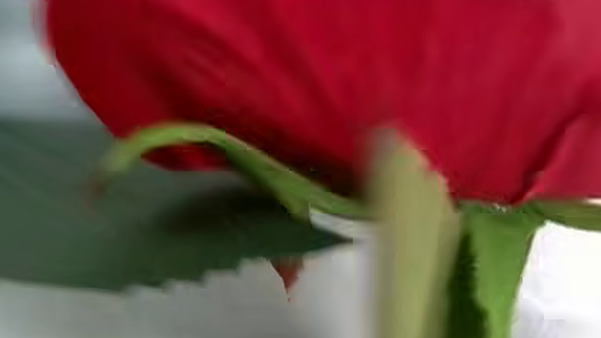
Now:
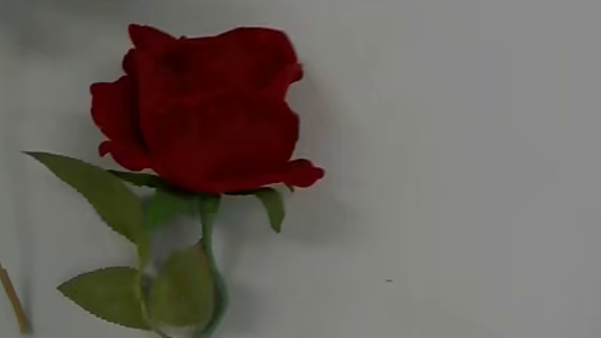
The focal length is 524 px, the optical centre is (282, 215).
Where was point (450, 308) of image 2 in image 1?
out of view
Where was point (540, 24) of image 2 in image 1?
out of view
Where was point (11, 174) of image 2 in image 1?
out of view
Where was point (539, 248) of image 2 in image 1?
out of view
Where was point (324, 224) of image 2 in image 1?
out of view
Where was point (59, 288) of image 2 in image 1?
out of view
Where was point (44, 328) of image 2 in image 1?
out of view
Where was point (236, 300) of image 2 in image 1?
out of view
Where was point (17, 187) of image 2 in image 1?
out of view
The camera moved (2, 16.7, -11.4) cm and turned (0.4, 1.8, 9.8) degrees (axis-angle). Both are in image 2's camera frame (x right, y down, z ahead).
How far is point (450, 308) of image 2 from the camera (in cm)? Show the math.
Match in image 1: out of view, so can't triangulate
Depth ≈ 23.7 cm
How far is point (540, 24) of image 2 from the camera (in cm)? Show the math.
Match in image 1: out of view, so can't triangulate
Depth ≈ 21.5 cm
